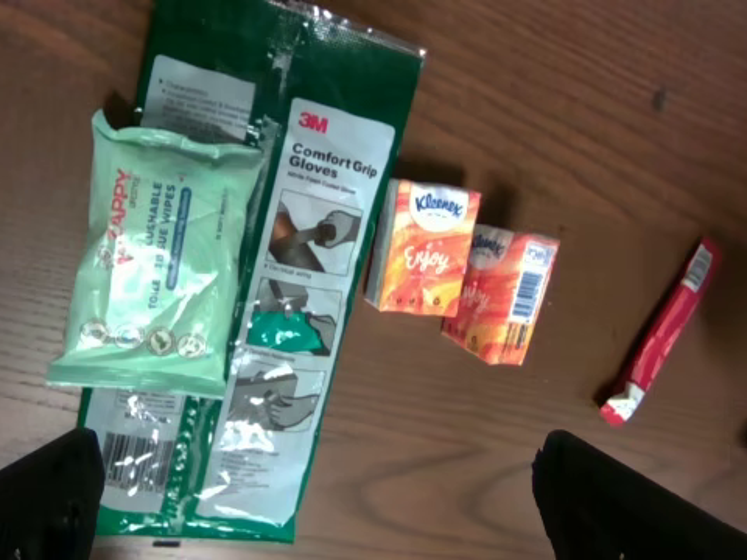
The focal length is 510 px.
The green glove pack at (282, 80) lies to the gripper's left.
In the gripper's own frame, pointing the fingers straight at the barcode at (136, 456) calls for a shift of 9.8 cm to the left and 13.4 cm down.
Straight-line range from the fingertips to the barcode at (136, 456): 21.3 cm.
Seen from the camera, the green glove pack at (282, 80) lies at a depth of 25.5 cm.
